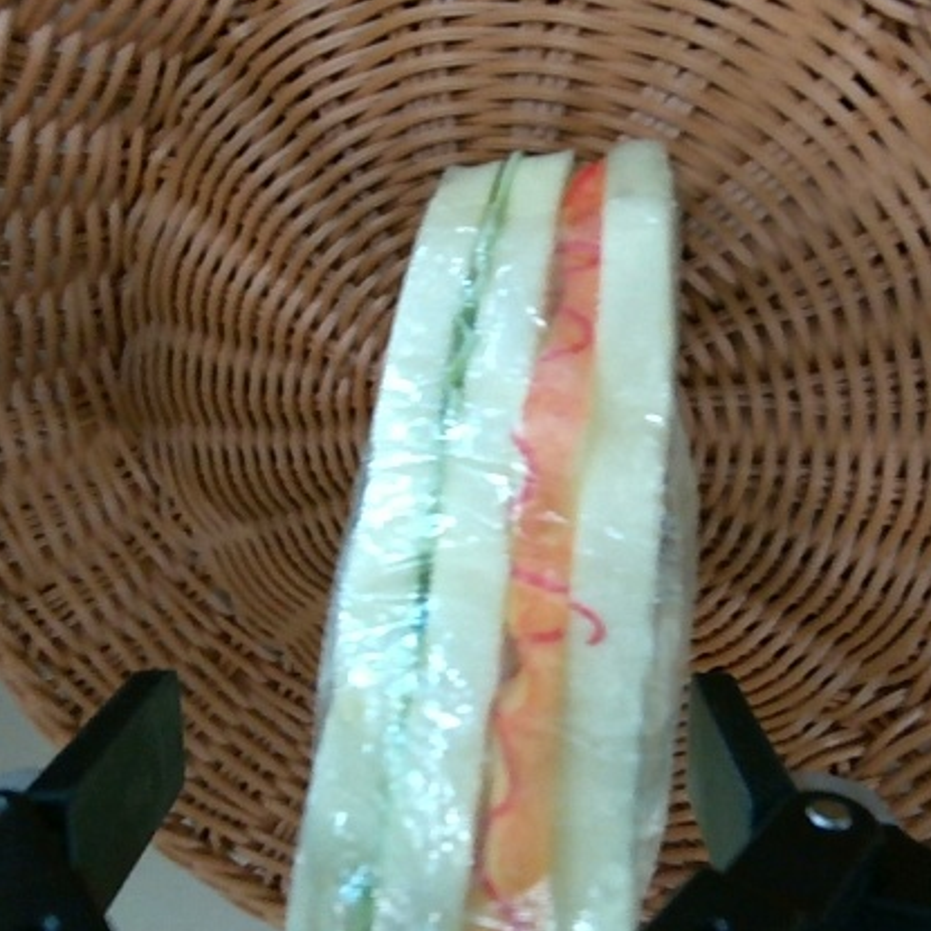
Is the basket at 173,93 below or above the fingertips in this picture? above
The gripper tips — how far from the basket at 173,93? 144 millimetres
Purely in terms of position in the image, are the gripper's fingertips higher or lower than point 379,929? higher
